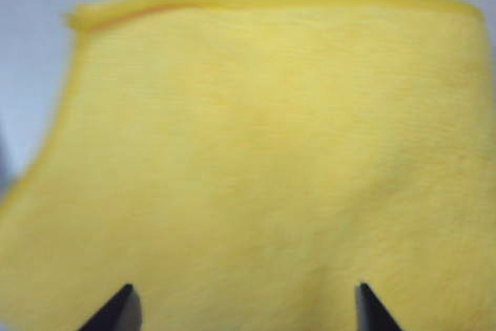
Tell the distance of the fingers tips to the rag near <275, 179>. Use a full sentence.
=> From the end effector fingertips to the rag near <275, 179> it is 0.067 meters.
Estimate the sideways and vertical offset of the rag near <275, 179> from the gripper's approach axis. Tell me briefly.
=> Shift 0.002 meters to the right and 0.024 meters down.
